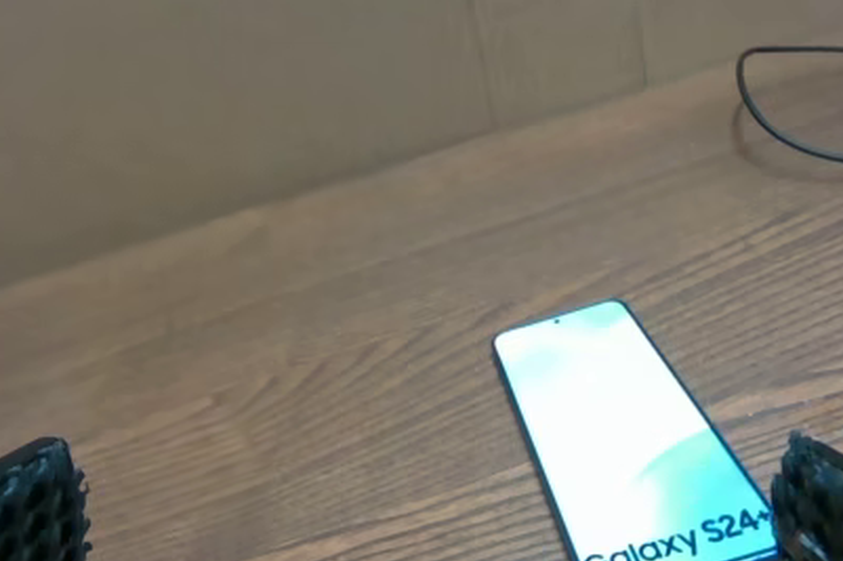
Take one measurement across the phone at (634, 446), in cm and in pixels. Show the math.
Real size: about 7.3 cm
Endpoints: (545, 480), (707, 420)
Apparent size = sqrt((707 - 545)^2 + (480 - 420)^2) = 173 px
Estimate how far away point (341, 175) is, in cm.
63.4
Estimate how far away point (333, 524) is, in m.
0.301
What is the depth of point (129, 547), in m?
0.318
